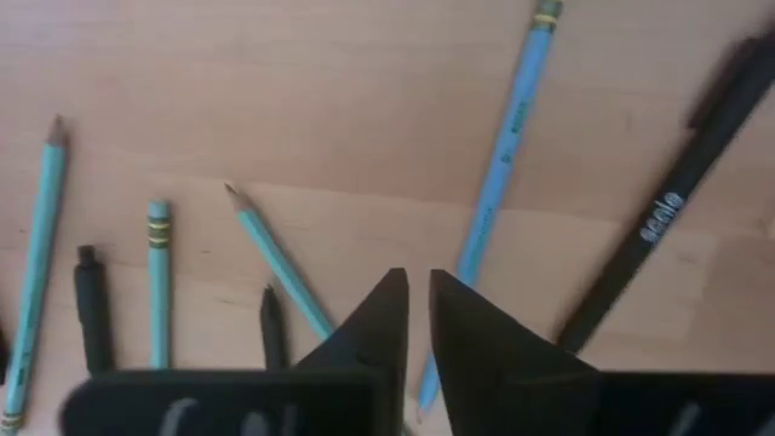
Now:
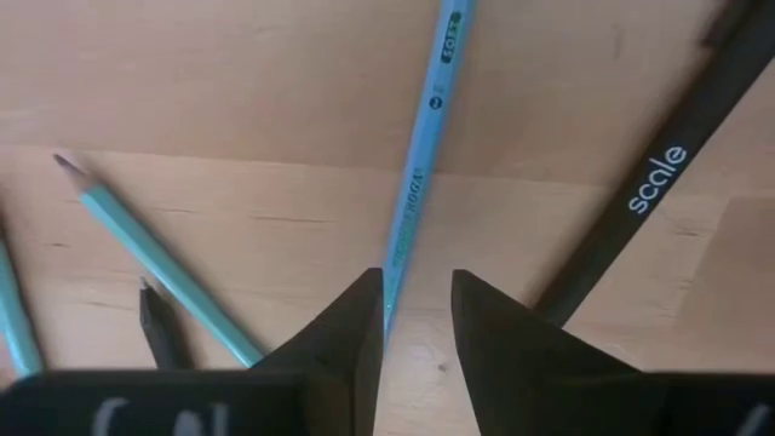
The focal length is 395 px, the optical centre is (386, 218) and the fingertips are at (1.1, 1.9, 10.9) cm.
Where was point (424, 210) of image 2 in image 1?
[490, 236]
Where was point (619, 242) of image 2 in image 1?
[634, 263]
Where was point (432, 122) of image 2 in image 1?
[502, 172]
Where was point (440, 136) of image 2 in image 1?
[507, 182]
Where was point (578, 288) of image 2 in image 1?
[604, 299]
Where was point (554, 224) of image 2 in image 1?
[586, 250]
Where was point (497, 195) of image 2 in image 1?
[544, 226]
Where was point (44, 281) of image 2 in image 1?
[188, 281]
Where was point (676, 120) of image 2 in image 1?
[672, 176]
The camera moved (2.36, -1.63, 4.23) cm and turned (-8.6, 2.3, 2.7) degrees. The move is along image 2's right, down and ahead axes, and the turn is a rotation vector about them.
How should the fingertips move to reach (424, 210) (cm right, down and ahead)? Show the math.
In image 1: (490, 236)
Lens distortion: small
Without the rotation = (490, 236) rotated by (8.6, -2.3, -2.7) degrees = (473, 172)
Shift in x = 473 - 424 = 49 px
Pixels from centre = 473 - 386 = 87 px
Depth = (focal length · move right - pixels from centre · move ahead) / shift = (395 · 2.36 - 87 · 4.23) / 49 = (932.2 - 368.01) / 49 = 564.19 / 49 = 11.5 cm
Right of the camera = (x - centre x) · depth / focal length = (424 - 386) · 11.5 / 395 = 1.1 cm
Down from the camera = (y - centre y) · depth / focal length = (210 - 218) · 11.5 / 395 = -0.2 cm
Offset = (right, down, depth) - fingertips = (1.1, -0.2, 11.5) - (1.1, 1.9, 10.9) = (0.0, -2.1, 0.6) cm
Is that point where the fingertips would close? maybe
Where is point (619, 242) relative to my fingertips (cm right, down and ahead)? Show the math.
In image 1: (634, 263)
Lens distortion: small
Without the rotation = (634, 263) rotated by (8.6, -2.3, -2.7) degrees = (612, 192)
Shift in y = 192 - 242 = -50 px
Pixels from centre = 192 - 218 = -26 px
Depth = (focal length · move down - pixels from centre · move ahead) / shift = (395 · (-1.63) - (-26) · 4.23) / (-50) = (-643.85 - (-109.98)) / (-50) = -533.87 / (-50) = 10.7 cm
Right of the camera = (x - centre x) · depth / focal length = (619 - 386) · 10.7 / 395 = 6.3 cm
Down from the camera = (y - centre y) · depth / focal length = (242 - 218) · 10.7 / 395 = 0.7 cm
Offset = (right, down, depth) - fingertips = (6.3, 0.7, 10.7) - (1.1, 1.9, 10.9) = (5.2, -1.2, -0.2) cm
Is that point where the fingertips would close? no
